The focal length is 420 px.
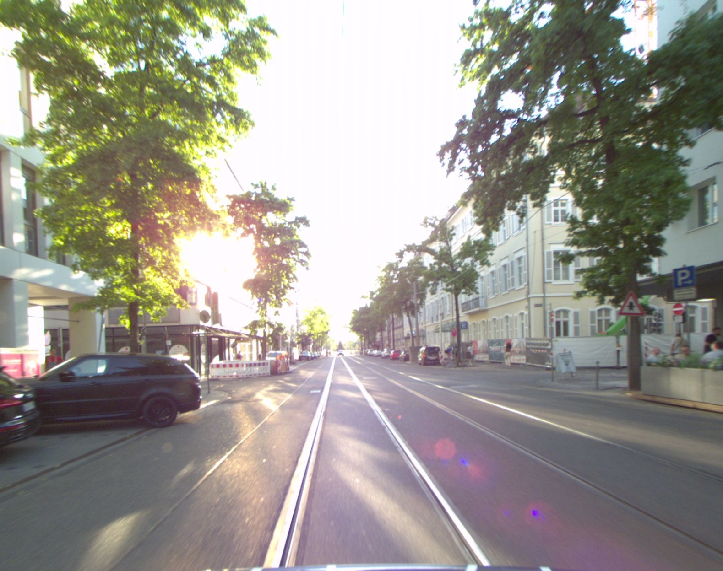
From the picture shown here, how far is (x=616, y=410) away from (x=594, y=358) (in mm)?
15825

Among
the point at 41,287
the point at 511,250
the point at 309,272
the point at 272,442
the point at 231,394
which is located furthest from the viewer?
the point at 511,250

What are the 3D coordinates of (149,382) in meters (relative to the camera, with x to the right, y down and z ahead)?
(-4.82, 2.20, 8.93)

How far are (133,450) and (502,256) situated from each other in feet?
107

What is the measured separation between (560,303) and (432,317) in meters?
31.0

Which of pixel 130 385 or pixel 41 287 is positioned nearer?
pixel 130 385

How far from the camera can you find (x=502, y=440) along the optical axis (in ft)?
24.1

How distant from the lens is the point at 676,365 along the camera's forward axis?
10590 mm

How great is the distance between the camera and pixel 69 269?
14026 mm

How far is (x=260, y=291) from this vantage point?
30.4m

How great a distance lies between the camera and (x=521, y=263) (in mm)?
32550

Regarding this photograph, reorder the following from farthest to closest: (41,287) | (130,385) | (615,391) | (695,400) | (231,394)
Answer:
1. (231,394)
2. (615,391)
3. (41,287)
4. (695,400)
5. (130,385)

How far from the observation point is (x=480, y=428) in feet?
27.5

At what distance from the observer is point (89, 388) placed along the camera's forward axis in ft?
27.3

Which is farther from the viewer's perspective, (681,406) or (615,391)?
(615,391)

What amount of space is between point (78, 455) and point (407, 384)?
1442 cm

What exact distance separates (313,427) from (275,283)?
2124cm

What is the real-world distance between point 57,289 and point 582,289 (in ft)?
56.1

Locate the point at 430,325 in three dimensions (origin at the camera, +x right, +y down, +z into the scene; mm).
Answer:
(9854, 6072, 61221)

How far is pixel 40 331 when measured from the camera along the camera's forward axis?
16.7m

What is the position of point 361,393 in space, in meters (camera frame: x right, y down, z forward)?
(-0.04, 4.17, 15.64)

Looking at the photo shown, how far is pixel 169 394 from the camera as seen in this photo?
9176 mm

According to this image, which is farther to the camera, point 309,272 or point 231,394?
point 309,272
